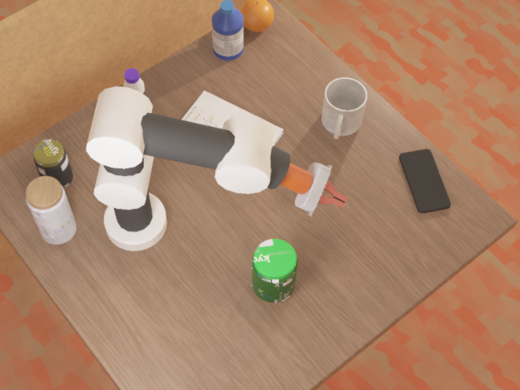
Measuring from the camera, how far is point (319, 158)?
1.79 meters

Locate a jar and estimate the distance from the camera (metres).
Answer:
(50, 210), 1.557 metres

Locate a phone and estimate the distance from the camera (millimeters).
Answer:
(424, 181), 1752 millimeters

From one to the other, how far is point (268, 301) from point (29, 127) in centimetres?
81.9

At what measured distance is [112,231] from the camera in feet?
5.41

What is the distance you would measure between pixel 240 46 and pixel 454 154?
1.05m

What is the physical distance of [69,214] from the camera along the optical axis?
63.79 inches

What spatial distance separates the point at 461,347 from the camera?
2.36 metres

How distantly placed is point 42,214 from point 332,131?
63.4cm

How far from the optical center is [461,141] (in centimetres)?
271.3

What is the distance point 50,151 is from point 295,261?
531 mm

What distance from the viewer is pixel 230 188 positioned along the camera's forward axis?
146.2 cm

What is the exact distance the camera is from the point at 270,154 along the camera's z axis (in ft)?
4.73

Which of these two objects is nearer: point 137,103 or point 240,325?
point 137,103

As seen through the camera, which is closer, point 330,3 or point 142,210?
point 142,210

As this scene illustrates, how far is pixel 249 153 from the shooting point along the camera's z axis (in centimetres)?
140.4

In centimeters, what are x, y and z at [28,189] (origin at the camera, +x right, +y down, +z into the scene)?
(-42.5, -1.0, 155.7)

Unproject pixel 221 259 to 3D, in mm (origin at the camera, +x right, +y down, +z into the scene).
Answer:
(-76, 127, 1662)

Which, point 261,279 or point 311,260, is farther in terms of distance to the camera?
point 311,260
